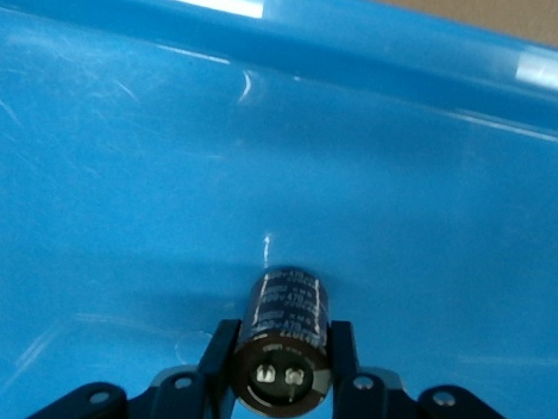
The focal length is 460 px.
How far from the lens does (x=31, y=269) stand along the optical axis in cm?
17.4

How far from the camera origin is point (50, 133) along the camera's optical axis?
0.159 metres

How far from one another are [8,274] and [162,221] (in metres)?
0.060

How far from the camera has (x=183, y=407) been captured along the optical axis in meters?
0.110

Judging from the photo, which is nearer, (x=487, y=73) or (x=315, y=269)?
(x=487, y=73)

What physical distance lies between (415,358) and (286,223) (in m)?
0.077

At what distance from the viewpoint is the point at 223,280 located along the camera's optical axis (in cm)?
17.3

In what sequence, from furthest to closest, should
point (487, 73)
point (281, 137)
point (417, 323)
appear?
point (417, 323) > point (281, 137) > point (487, 73)

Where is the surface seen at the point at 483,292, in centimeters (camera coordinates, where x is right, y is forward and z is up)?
(7.9, 17.3, -3.2)

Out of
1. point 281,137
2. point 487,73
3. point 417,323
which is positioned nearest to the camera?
point 487,73

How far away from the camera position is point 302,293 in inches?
6.14

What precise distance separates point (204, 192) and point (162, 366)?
73 mm

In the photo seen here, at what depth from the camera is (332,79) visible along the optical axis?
5.88 inches

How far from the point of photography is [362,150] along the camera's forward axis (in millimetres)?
158

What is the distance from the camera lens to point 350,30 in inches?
4.94

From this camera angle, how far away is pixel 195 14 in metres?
0.129

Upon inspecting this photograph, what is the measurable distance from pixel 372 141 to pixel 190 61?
66mm

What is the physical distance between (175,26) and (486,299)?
147 mm

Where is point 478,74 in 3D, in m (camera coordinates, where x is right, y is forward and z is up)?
(0.059, 0.129, 0.040)

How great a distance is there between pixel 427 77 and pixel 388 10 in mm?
26

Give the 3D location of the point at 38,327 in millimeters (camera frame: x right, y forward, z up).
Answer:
(-90, 181, -44)

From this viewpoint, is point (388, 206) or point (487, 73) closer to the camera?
point (487, 73)
